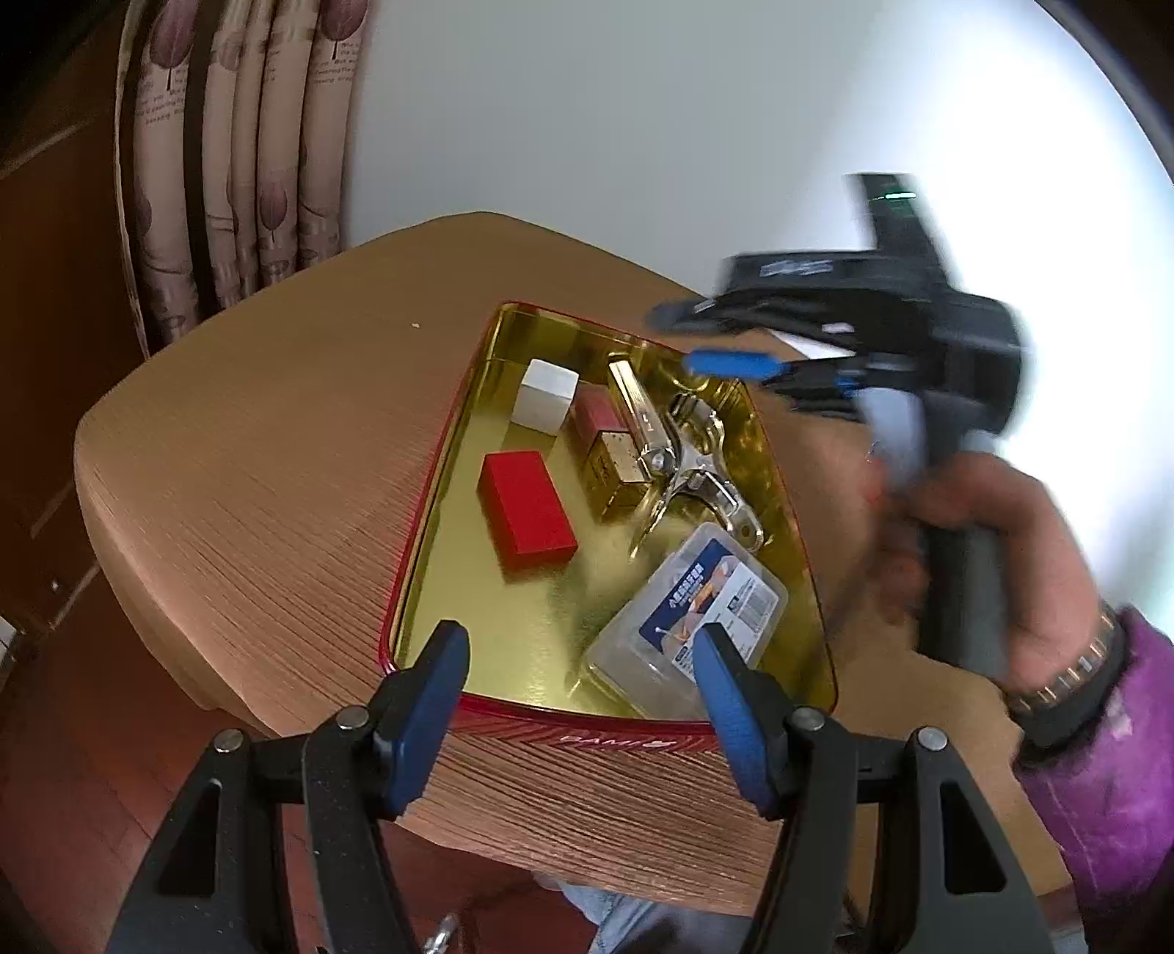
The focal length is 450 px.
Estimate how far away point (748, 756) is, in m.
0.073
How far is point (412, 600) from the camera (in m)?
0.202
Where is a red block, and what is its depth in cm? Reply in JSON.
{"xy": [523, 508], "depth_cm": 22.3}
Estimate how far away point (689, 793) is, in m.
0.178
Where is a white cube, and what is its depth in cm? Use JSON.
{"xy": [548, 385], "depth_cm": 25.9}
